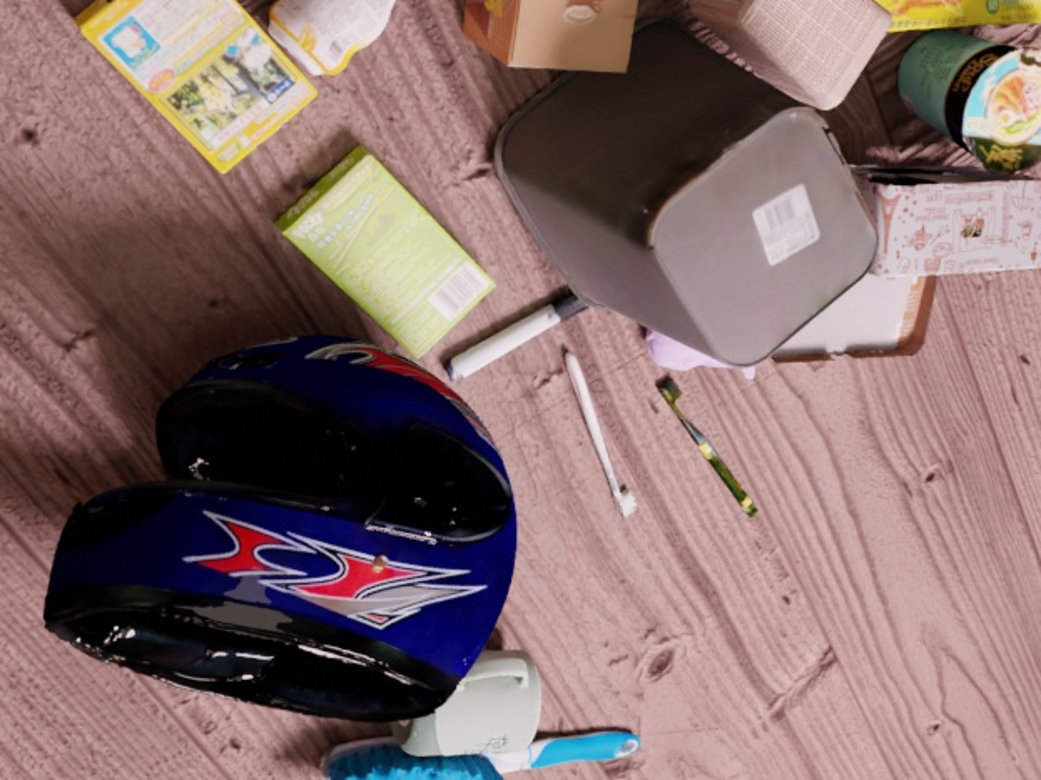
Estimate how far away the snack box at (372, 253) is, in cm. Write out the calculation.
Edges: (316, 182), (458, 324)
Real size ≈ 14.9 cm
Size in the image = √((458 - 316)² + (324 - 182)²) = 201 px
Focal length ≈ 1530 px
Depth = focal length · real size / size in the image = 1530 · 14.9 / 201 = 113.4 cm
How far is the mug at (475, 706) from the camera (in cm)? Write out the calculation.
Edges: (400, 729), (538, 729)
Real size ≈ 11.4 cm
Size in the image = 538 - 400 = 138 px
Depth = focal length · real size / size in the image = 1530 · 11.4 / 138 = 126.4 cm
